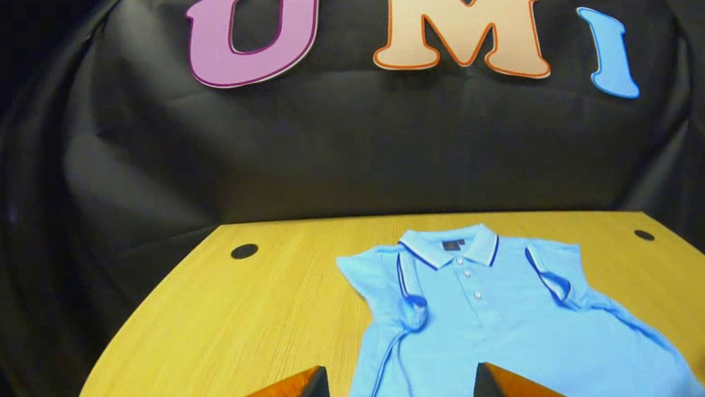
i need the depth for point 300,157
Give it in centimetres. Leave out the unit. 52.8
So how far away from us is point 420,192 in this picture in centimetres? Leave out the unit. 54.1
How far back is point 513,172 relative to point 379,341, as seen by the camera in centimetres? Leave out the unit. 26.3
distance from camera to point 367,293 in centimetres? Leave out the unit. 32.2
